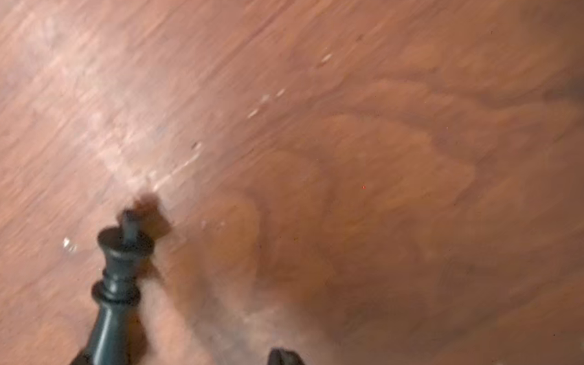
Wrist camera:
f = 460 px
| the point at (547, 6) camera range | 10.4 cm |
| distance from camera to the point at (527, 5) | 10.4 cm |
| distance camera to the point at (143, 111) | 10.7 cm |
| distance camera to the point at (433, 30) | 10.4 cm |
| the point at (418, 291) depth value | 12.1 cm |
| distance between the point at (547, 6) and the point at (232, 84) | 6.6 cm |
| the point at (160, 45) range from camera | 10.3 cm |
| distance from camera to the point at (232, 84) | 10.6 cm |
